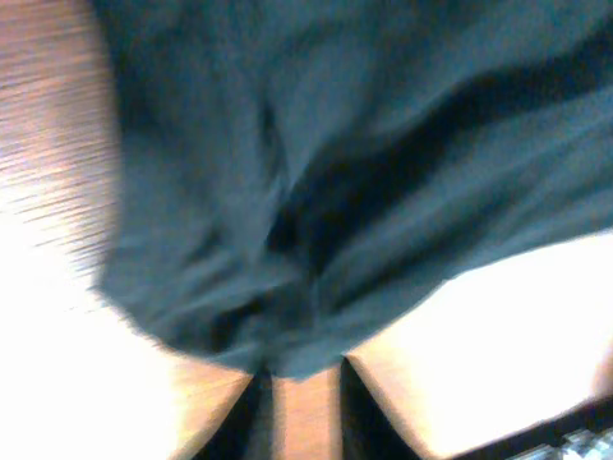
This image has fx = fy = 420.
the black fabric at (376, 142) lateral side vs the fingertips:
Right.
the black fabric at (376, 142) along-axis distance ahead of gripper:
75 mm.
vertical aim offset for the black fabric at (376, 142), gripper frame:
36 mm up.
